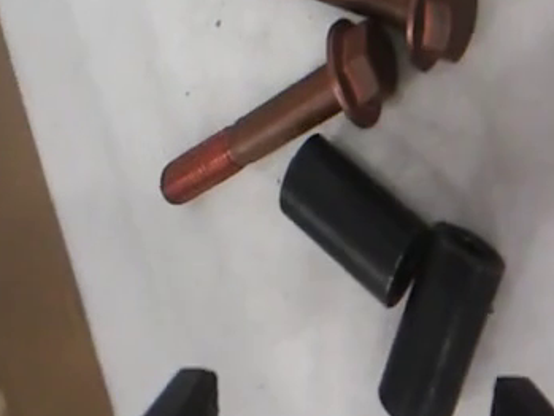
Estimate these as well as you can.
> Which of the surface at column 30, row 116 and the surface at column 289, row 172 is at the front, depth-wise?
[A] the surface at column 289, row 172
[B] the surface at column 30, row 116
A
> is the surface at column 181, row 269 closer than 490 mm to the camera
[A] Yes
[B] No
A
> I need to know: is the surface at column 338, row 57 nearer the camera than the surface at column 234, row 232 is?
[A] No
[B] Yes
B
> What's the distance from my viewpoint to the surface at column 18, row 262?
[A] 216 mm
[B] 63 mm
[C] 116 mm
A
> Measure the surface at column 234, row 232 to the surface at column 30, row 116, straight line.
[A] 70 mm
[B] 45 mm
A
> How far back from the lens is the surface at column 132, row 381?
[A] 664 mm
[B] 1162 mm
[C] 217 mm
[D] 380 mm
C
